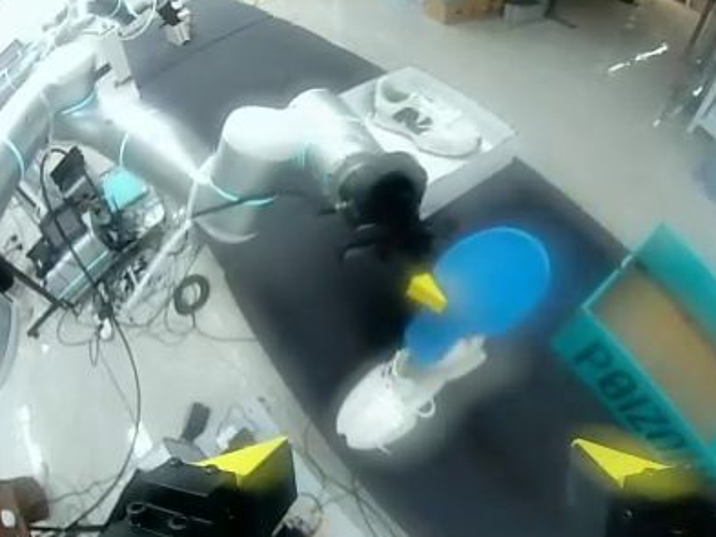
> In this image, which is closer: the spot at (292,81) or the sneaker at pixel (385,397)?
The sneaker at pixel (385,397)
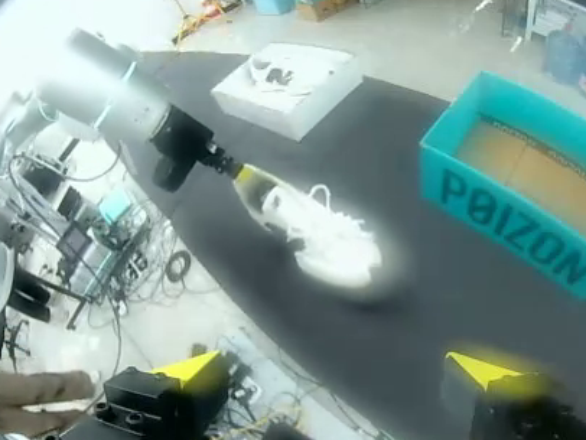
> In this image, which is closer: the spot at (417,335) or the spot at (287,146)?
The spot at (417,335)
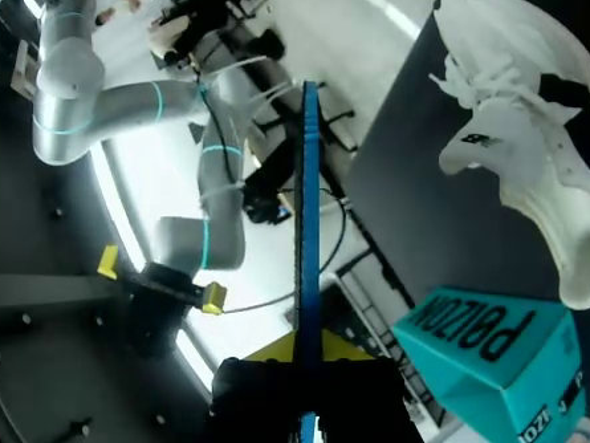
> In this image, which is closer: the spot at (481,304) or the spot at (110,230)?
The spot at (481,304)
